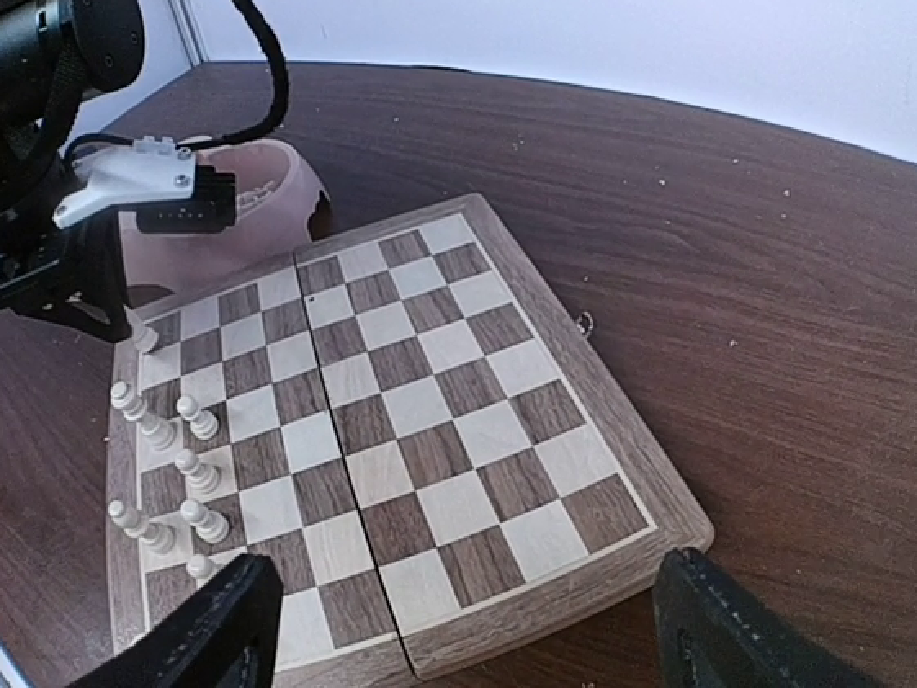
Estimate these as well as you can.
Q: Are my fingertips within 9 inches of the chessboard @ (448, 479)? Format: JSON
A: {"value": true}
